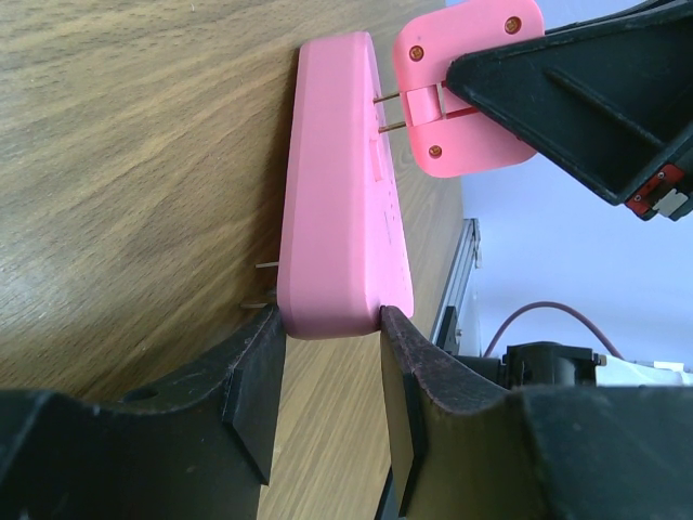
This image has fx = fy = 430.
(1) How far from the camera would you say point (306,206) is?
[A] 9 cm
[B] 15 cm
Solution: [B]
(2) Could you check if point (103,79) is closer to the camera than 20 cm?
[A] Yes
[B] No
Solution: [A]
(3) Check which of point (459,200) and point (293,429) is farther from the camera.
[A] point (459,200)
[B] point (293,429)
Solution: [A]
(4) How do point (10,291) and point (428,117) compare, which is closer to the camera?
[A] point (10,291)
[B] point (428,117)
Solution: [A]
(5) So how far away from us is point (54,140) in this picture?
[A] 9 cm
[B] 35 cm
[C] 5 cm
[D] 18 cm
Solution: [A]
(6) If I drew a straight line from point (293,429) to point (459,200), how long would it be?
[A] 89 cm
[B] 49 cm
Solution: [B]
